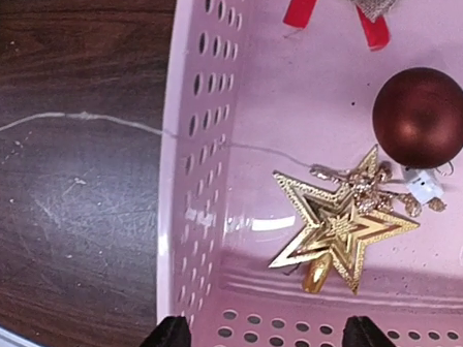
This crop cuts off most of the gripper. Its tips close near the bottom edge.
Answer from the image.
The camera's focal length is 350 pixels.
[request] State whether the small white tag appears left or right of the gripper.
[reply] right
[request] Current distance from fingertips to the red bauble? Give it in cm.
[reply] 10.9 cm
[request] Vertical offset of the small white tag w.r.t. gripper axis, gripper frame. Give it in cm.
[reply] up 0.6 cm
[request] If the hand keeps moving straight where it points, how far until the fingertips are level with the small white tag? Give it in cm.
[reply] 8.0 cm
